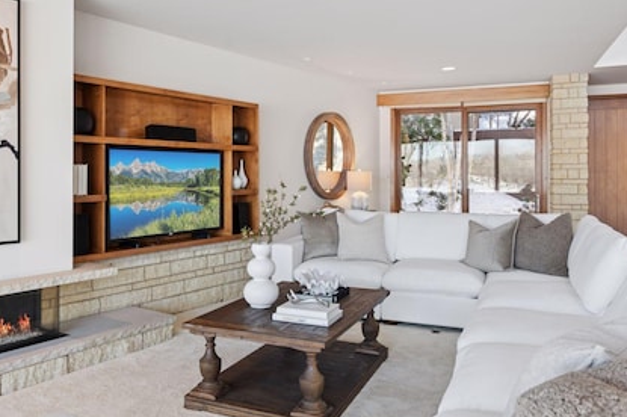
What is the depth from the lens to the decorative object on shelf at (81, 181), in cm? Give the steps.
Edges: (81, 163), (81, 195)
Physical size parallel to the image plane ≈ 22.9 cm
Size in the image = 195 - 163 = 32 px
Focal length ≈ 560 px
Distance = focal length * physical size / size in the image = 560 * 22.9 / 32 = 400.8 cm
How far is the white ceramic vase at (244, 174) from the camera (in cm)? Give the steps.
Edges: (242, 158), (244, 188)
Physical size parallel to the image plane ≈ 29.3 cm
Size in the image = sqrt((244 - 242)^2 + (188 - 158)^2) = 30 px
Distance = focal length * physical size / size in the image = 560 * 29.3 / 30 = 546.9 cm
